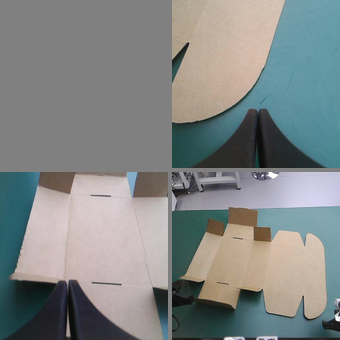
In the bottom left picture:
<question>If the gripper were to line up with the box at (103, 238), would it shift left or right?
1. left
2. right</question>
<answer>2. right</answer>
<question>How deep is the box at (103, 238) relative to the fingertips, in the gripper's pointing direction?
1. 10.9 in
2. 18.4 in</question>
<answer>1. 10.9 in</answer>
